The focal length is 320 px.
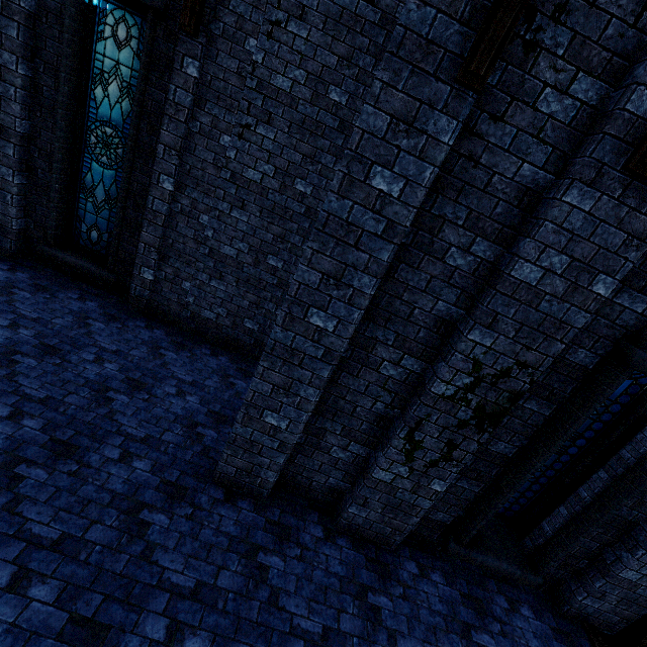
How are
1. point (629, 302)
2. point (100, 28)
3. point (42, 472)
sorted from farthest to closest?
point (100, 28), point (42, 472), point (629, 302)

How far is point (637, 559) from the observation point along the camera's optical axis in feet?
14.5

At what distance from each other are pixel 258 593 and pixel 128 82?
845cm

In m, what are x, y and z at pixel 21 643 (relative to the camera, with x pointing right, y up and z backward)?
(-2.50, -2.65, -2.68)

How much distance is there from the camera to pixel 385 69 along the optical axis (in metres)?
2.62

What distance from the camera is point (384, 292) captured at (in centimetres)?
362

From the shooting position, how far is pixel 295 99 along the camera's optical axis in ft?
18.2

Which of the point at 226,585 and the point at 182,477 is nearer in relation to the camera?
the point at 226,585

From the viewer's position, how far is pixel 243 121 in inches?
226

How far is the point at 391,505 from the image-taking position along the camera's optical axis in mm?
4449

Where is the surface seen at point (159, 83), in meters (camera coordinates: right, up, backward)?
(-2.95, 4.32, -5.82)

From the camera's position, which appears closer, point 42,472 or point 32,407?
point 42,472

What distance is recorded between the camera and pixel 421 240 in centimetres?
338

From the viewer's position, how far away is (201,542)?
3863 mm

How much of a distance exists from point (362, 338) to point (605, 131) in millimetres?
2822

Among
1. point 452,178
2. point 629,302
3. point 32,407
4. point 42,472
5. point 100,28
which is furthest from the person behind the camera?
point 100,28

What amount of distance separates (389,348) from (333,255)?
136 centimetres

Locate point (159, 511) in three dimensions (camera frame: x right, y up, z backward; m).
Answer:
(-2.02, -2.30, -3.97)

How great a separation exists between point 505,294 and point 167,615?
15.1 feet

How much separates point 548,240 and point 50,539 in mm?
5744

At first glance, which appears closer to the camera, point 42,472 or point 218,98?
point 42,472

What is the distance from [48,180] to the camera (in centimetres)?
663

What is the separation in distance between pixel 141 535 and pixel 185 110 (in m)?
6.49
